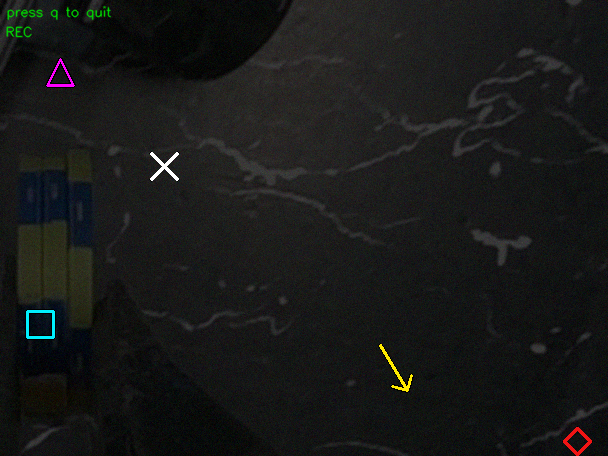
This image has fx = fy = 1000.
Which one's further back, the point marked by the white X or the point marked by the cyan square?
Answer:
the point marked by the white X
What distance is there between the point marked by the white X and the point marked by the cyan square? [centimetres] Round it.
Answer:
13 centimetres
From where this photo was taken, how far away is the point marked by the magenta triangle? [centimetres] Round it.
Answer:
24 centimetres
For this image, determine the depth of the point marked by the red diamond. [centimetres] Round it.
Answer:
30 centimetres
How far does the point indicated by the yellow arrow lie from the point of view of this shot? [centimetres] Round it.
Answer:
28 centimetres
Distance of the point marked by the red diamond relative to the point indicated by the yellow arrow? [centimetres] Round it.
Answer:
5 centimetres
